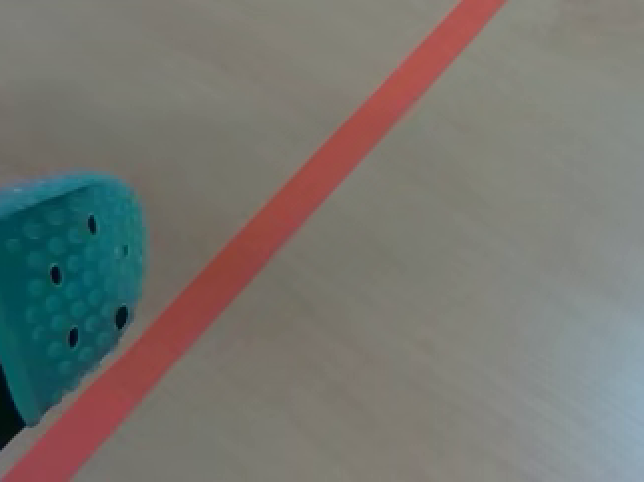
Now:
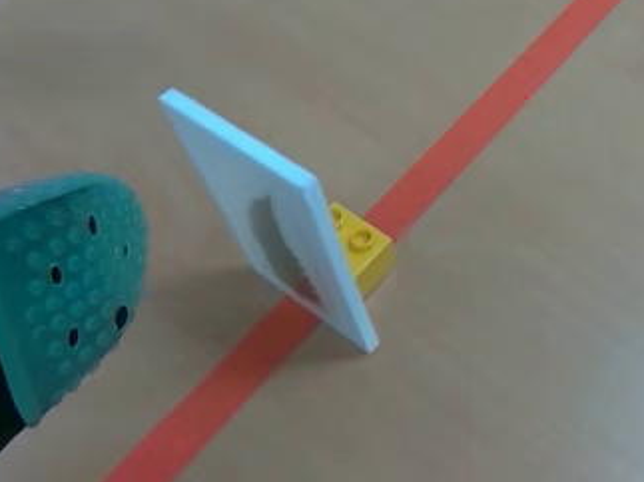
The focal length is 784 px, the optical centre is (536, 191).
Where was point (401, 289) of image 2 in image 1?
[326, 251]
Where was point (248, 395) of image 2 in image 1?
[177, 356]
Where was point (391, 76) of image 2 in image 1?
[311, 48]
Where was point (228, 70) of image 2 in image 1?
[147, 46]
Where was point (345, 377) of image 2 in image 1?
[273, 335]
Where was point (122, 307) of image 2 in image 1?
on the gripper
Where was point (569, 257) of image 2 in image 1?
[487, 215]
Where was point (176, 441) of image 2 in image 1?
[107, 403]
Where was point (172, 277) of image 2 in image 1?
hidden
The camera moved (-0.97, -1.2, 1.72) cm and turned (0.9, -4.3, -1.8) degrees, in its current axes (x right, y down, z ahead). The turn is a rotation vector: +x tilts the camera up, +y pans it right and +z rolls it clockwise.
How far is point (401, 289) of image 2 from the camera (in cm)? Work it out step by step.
Match in image 1: (326, 251)
Lens distortion: small
Without the rotation = (326, 251) rotated by (-0.9, 4.3, 1.8) degrees = (386, 257)
Parallax in y = 257 − 289 = -32 px
Pixels from centre = 257 − 191 = 66 px
Depth = (focal length × move down − pixels from centre × move ahead) / parallax = (784 × (-1.2) − 66 × 1.72) / (-32) = (-940.8 − 113.52) / (-32) = -1054.32 / (-32) = 32.9 cm
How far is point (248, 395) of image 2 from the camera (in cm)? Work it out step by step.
Match in image 1: (177, 356)
Lens distortion: small
Without the rotation = (177, 356) rotated by (-0.9, 4.3, 1.8) degrees = (240, 353)
Parallax in y = 353 − 395 = -42 px
Pixels from centre = 353 − 191 = 162 px
Depth = (focal length × move down − pixels from centre × move ahead) / parallax = (784 × (-1.2) − 162 × 1.72) / (-42) = (-940.8 − 278.64) / (-42) = -1219.44 / (-42) = 29.0 cm
